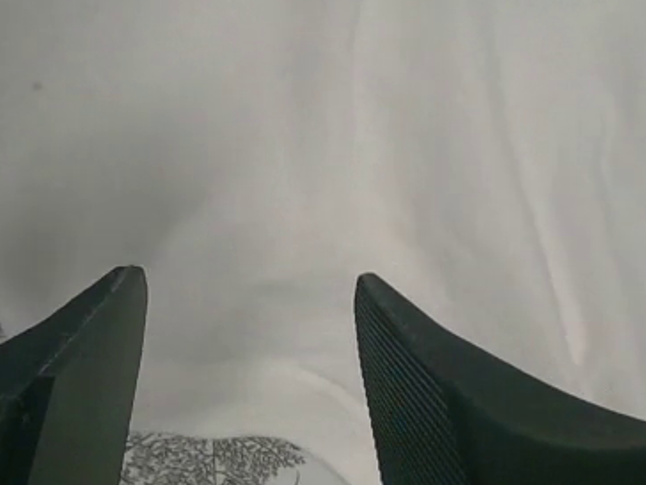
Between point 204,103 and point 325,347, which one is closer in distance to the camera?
point 204,103

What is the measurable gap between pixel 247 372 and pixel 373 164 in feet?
0.267

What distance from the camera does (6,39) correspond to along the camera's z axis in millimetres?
161

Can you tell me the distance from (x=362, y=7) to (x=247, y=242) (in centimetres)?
7.6

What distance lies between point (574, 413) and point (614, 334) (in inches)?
9.14

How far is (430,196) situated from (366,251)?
27mm

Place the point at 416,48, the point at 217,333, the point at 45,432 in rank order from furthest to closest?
the point at 217,333 > the point at 416,48 > the point at 45,432

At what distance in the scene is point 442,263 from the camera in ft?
0.800

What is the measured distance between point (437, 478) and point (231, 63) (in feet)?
0.434

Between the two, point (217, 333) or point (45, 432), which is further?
point (217, 333)

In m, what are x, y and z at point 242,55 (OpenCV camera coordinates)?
(-0.022, -0.050, 0.185)

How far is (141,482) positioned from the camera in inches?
9.51

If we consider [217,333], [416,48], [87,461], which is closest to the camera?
[87,461]

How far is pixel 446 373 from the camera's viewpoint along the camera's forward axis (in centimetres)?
9.1

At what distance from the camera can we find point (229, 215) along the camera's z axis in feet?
0.676

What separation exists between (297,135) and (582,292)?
0.450 ft

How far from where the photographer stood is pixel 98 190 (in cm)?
18.8

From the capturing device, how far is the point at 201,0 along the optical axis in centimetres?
17.4

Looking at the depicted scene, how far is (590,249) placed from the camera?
0.265 metres

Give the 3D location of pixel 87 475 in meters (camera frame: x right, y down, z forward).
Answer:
(-0.034, 0.034, 0.100)

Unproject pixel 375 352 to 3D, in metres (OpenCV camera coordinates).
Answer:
(0.009, 0.019, 0.121)

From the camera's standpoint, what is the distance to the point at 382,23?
0.195 metres

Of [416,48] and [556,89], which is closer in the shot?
[416,48]
